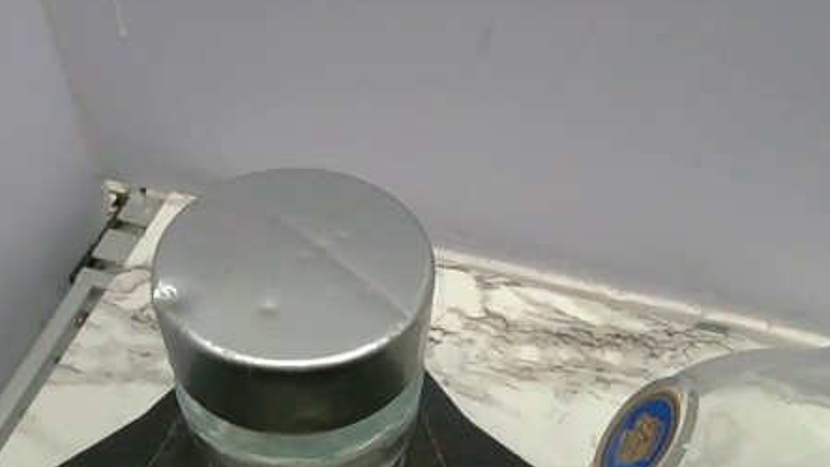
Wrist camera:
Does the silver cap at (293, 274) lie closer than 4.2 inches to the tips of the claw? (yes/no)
Yes.
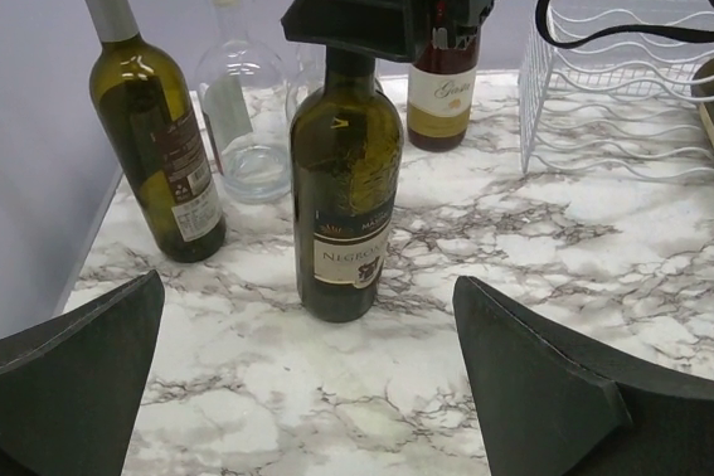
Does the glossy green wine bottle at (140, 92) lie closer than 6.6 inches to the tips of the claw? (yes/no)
No.
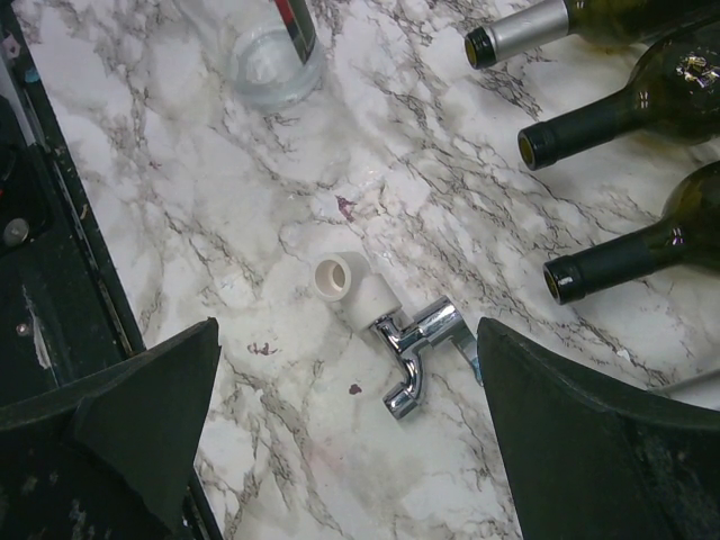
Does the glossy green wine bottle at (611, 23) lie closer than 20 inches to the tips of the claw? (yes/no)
Yes.
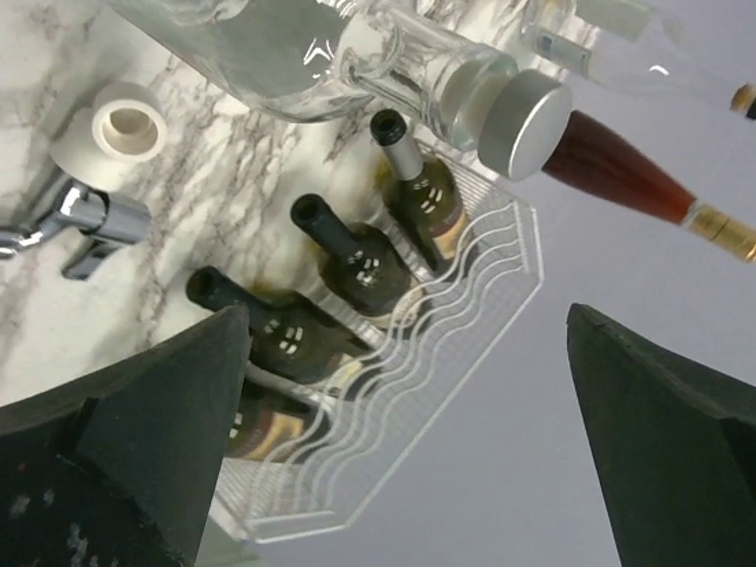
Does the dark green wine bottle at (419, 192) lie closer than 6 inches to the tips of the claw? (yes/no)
No.
